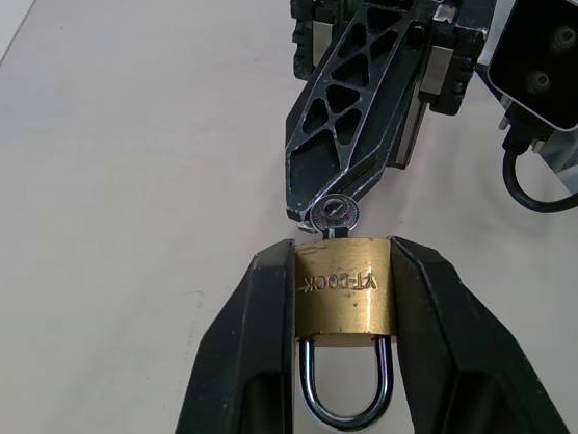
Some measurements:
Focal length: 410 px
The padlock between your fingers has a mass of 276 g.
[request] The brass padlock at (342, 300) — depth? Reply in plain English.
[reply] The brass padlock at (342, 300) sits about 0.090 m away.
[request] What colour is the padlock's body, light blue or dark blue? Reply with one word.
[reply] Gold
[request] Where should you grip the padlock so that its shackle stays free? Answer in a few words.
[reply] By the sides of its body
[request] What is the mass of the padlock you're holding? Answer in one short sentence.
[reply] The padlock has a mass of 276 g.
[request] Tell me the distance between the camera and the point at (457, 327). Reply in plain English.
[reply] Close to 0.065 m.
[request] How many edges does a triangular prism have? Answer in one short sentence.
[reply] A triangular prism has nine edges.
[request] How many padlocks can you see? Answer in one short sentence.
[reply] I can see one padlock.
